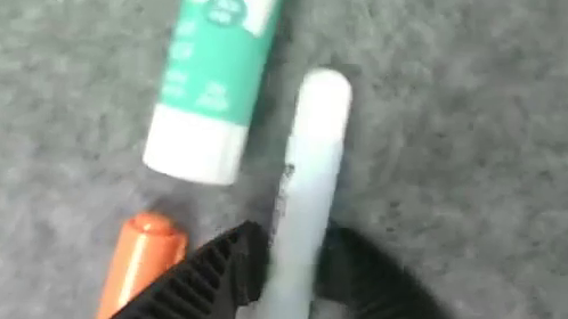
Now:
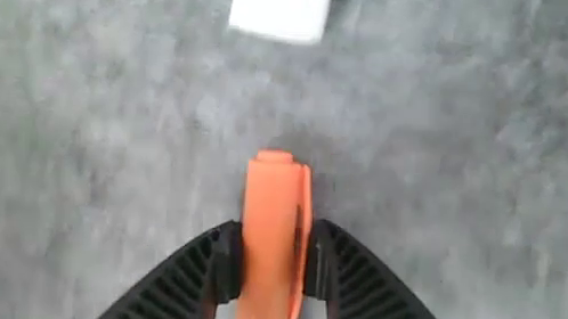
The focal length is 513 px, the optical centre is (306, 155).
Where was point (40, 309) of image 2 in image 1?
out of view
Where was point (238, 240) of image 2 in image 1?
on the gripper
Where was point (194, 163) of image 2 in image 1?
[42, 272]
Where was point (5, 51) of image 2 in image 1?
out of view
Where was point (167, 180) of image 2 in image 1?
[10, 287]
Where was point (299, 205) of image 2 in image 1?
out of view
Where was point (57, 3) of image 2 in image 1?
out of view
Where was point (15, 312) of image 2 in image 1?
out of view
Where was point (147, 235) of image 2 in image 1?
out of view
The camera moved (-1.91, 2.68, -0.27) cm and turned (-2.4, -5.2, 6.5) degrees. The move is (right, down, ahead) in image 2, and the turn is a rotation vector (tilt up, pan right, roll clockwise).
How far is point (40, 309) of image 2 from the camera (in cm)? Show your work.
Match in image 1: out of view, so can't triangulate
Estimated depth: about 13.7 cm
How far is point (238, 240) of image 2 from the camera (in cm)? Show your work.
Match in image 1: it moves with the camera, so can't triangulate
Estimated depth: about 11.4 cm
